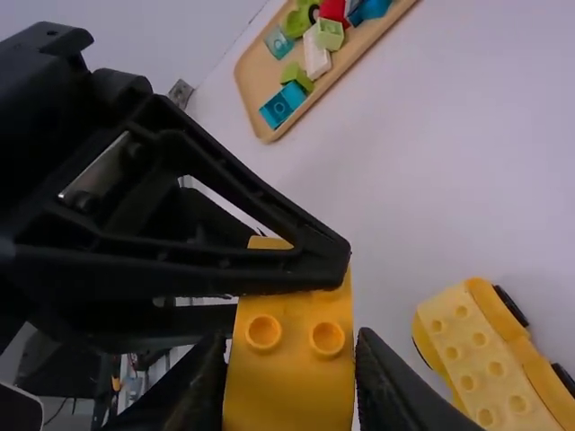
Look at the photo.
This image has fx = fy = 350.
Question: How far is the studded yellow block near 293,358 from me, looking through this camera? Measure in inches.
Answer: about 3.2 inches

